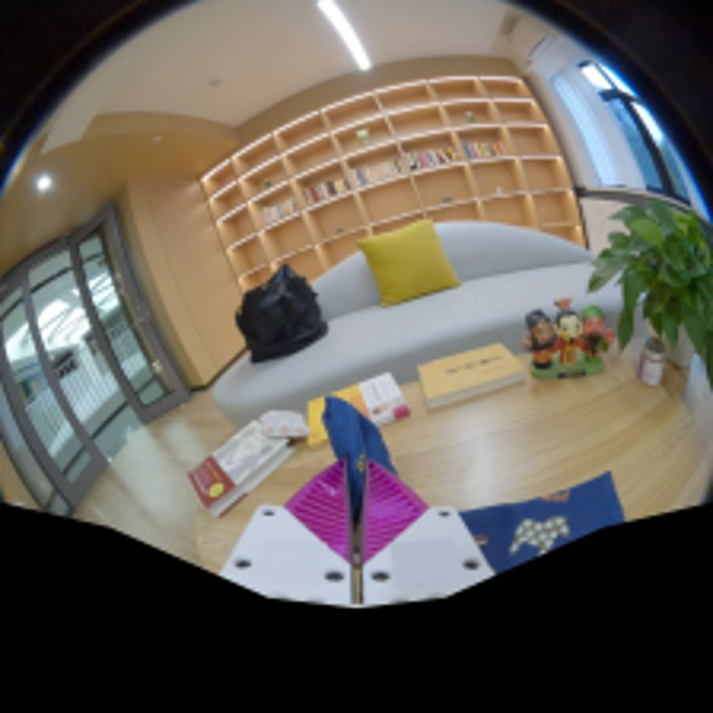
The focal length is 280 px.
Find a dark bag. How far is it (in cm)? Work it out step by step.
Pixel: (284, 316)
Edges: (239, 329), (313, 298)
Apparent span = √((313 − 239)² + (329 − 298)²) = 80 px
True span ≈ 34.2 cm
Depth = focal length × true span / apparent span = 280 × 34.2 / 80 = 119.7 cm
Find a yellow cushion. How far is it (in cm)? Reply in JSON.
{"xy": [405, 262], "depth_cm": 128.3}
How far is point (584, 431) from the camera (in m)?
0.308
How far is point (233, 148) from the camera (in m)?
2.055
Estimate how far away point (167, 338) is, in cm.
210.7
